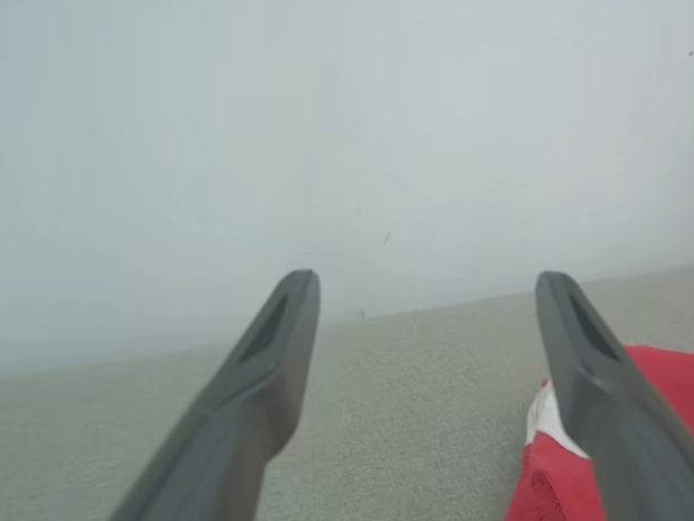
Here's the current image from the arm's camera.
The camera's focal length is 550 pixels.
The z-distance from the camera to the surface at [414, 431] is 308 millimetres.
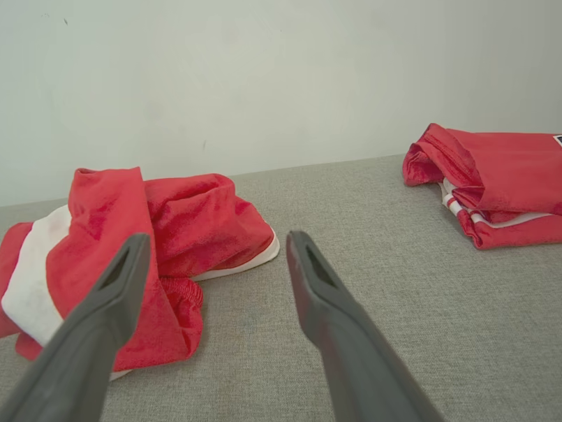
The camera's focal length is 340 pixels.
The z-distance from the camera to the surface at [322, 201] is 360 millimetres.
